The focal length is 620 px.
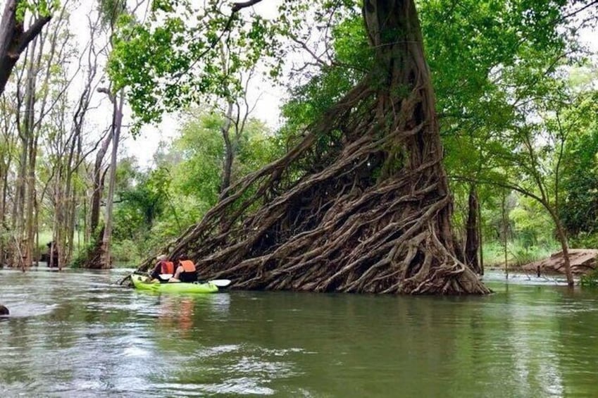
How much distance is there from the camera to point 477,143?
1697 centimetres

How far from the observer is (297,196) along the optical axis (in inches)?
567

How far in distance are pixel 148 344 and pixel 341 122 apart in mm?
10343

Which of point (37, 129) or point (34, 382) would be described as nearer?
point (34, 382)

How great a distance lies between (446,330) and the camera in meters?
6.97

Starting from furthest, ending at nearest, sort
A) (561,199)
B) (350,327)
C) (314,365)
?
1. (561,199)
2. (350,327)
3. (314,365)

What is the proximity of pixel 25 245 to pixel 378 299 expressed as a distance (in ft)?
59.4

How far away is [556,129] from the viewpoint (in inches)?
619

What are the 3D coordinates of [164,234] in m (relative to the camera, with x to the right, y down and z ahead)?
(-6.53, 1.74, 30.02)

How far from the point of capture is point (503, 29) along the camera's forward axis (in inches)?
508

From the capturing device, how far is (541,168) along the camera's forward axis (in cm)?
1906

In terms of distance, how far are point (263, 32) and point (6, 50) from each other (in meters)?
7.99

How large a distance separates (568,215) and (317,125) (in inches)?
504

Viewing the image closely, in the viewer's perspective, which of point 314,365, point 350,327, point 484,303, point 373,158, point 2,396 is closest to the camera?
point 2,396

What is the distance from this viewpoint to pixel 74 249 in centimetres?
3672

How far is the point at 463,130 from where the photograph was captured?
1697 cm

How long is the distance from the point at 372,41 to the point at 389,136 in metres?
2.64

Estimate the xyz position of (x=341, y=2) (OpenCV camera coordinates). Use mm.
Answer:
(1086, -5048, 15883)

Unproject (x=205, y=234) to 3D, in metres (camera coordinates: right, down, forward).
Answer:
(-2.29, 0.86, 15.09)

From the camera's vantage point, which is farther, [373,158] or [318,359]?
[373,158]

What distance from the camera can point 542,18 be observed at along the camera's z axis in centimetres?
998

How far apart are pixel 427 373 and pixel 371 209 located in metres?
9.06

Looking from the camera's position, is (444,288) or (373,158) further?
(373,158)
